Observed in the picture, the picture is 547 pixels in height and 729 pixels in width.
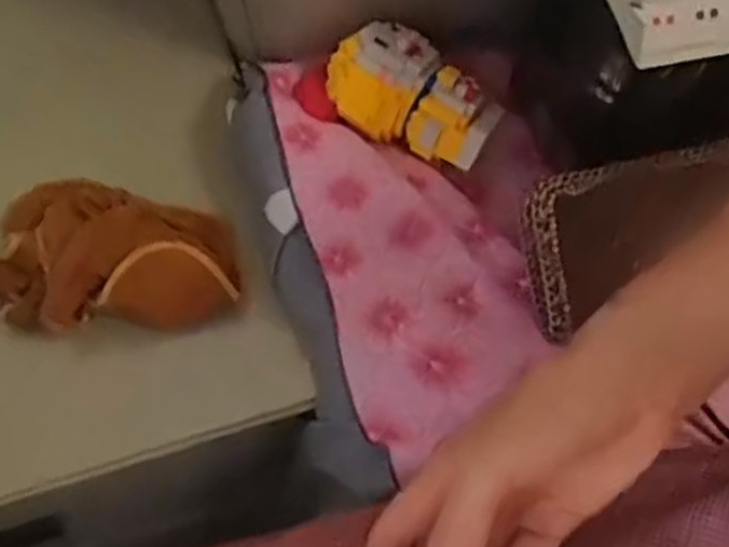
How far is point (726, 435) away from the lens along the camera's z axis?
1.598ft

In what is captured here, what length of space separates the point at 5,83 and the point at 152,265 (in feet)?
0.957

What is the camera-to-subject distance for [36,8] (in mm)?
655

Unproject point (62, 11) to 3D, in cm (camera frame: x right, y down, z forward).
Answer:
(-22.9, -19.8, 65.3)

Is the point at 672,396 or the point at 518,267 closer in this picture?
the point at 672,396

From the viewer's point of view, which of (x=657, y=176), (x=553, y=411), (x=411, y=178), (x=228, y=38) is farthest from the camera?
(x=228, y=38)

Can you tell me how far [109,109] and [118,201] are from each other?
209mm

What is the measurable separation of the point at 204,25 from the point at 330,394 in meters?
0.307

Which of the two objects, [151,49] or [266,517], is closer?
[151,49]

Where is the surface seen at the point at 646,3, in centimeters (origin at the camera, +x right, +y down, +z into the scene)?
(12.2, -11.6, 36.4)

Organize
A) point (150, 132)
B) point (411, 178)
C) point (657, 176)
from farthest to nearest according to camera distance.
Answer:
point (150, 132)
point (411, 178)
point (657, 176)

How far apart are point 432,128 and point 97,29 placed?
0.299 meters

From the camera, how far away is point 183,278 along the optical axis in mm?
512

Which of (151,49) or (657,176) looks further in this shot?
(151,49)

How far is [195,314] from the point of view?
0.519 metres

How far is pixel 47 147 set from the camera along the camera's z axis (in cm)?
72.9

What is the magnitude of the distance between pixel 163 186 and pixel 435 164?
296 mm

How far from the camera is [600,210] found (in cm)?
48.3

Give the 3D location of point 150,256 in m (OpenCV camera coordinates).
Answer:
(-0.127, -0.010, 0.506)

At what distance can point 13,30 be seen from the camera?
2.195 feet

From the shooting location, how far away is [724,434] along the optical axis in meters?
0.487

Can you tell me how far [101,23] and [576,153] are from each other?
371 millimetres

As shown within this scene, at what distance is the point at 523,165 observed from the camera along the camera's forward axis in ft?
1.836
